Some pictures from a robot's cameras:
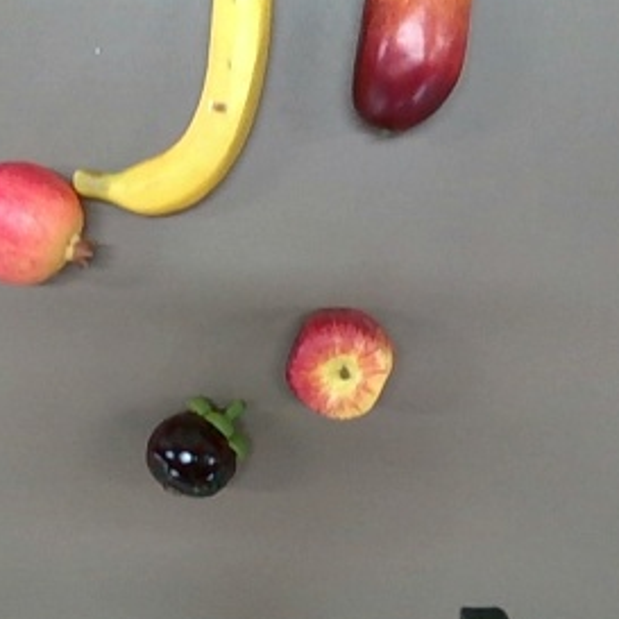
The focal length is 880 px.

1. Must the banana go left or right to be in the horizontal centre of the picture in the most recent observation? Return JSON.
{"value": "right"}
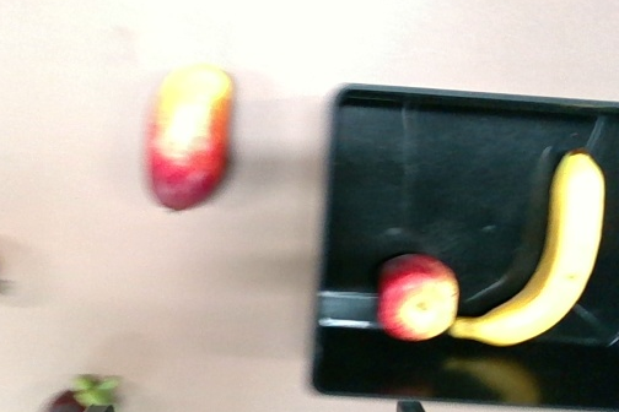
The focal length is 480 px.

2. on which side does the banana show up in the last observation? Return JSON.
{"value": "right"}
